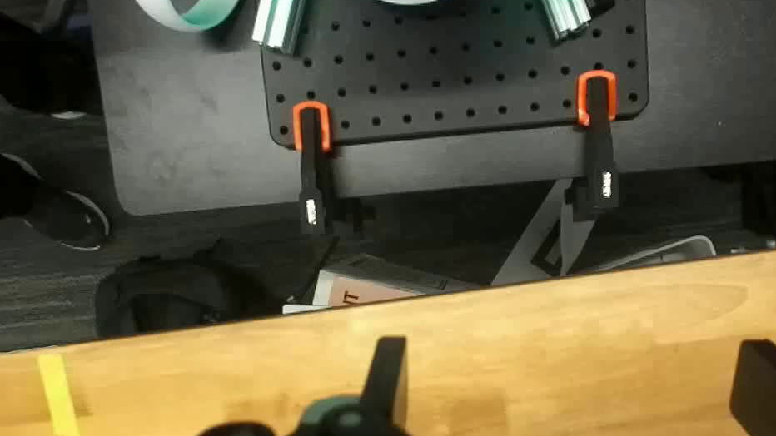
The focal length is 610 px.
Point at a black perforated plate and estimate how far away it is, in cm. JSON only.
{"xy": [432, 71], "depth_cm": 50.6}
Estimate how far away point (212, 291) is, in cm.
119.3
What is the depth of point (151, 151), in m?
0.540
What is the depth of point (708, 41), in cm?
51.0
